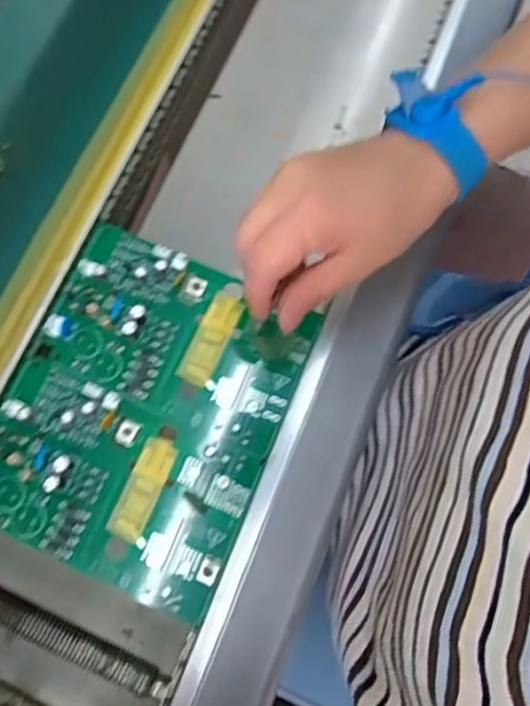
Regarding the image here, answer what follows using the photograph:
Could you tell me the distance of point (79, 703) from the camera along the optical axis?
0.440m

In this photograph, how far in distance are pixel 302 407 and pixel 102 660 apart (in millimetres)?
285

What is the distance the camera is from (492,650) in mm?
241

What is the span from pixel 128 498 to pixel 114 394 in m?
0.060

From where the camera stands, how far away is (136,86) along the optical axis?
0.434 m

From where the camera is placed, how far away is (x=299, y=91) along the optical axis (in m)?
0.534

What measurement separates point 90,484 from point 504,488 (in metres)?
0.226

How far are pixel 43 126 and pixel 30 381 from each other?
0.576 ft

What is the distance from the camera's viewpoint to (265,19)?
0.522 meters

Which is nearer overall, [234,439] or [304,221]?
[304,221]

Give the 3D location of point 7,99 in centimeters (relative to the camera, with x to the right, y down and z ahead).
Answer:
(-18.0, -17.8, 40.7)

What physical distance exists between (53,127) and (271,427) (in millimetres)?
252

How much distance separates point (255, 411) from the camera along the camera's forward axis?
0.388 metres

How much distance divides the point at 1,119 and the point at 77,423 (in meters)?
0.216

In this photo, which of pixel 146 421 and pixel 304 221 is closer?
pixel 304 221

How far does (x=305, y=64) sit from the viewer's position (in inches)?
20.99

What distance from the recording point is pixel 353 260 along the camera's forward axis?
0.304 m

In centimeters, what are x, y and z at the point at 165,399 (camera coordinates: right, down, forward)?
(-6.2, 2.6, 38.6)

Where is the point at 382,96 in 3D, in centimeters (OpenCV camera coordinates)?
(10.3, -23.0, 53.8)

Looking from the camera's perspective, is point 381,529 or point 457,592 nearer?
point 457,592

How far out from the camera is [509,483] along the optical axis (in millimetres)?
267
